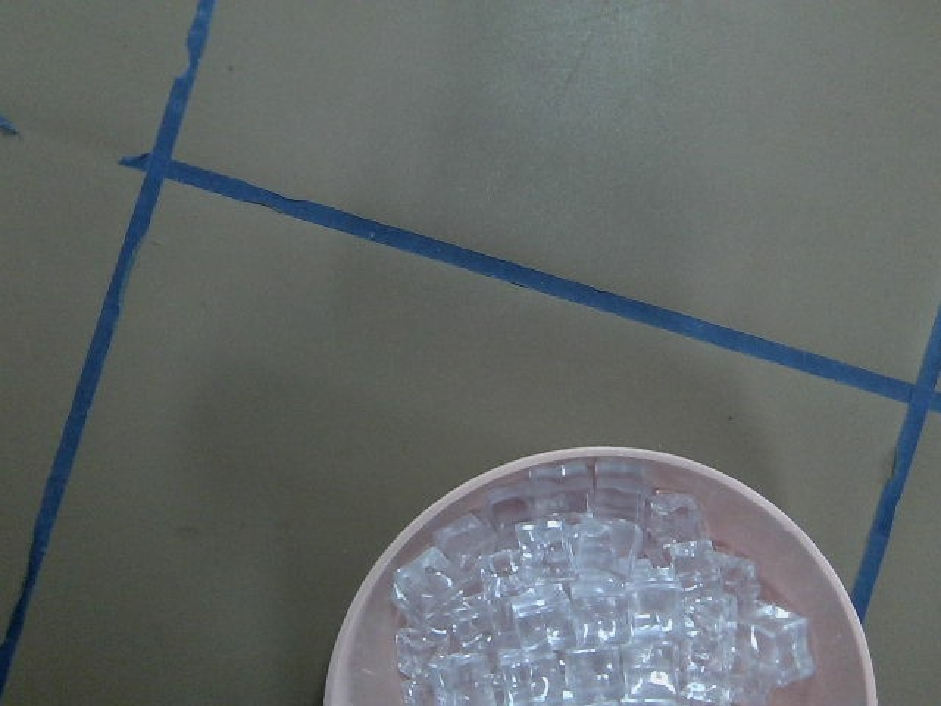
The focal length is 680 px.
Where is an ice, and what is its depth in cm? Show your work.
Location: (593, 668)
Edge pixels: (565, 677), (622, 672)
Span in pixels = sqrt((622 - 565)^2 + (677 - 672)^2) = 57 px
Real span: about 2.4 cm
Depth = focal length * real span / span in pixels = 680 * 2.4 / 57 = 28.6 cm
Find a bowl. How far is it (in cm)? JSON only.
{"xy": [799, 580], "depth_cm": 27.0}
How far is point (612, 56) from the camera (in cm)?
34.5
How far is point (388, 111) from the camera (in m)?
0.34
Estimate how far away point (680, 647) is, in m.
0.29
